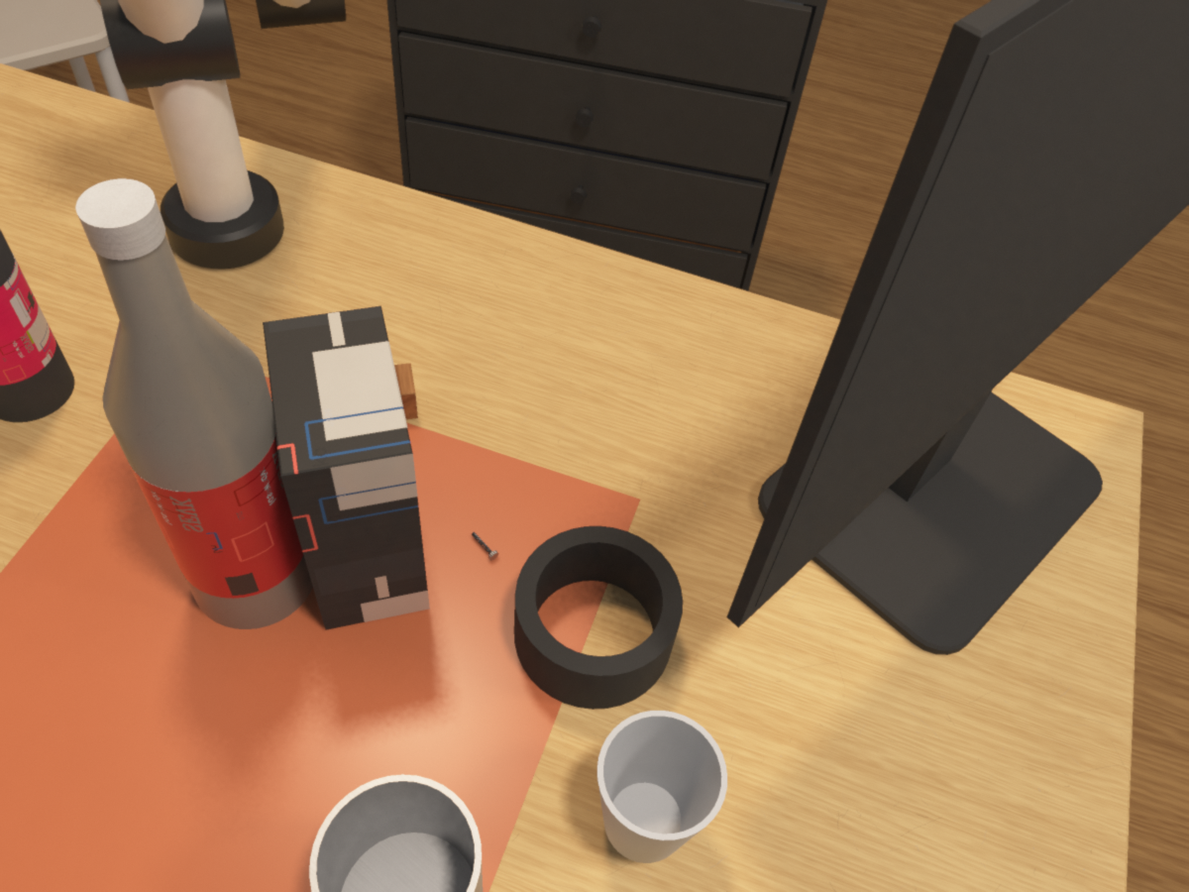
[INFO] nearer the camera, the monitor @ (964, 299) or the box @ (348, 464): The monitor
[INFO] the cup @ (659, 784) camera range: 23 inches
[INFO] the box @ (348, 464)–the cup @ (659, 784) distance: 10 inches
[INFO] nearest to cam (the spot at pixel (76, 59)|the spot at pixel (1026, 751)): The spot at pixel (1026, 751)
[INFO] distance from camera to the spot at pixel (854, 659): 26 inches
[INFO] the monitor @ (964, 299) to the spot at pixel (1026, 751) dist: 13 inches
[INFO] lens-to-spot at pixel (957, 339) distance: 18 inches
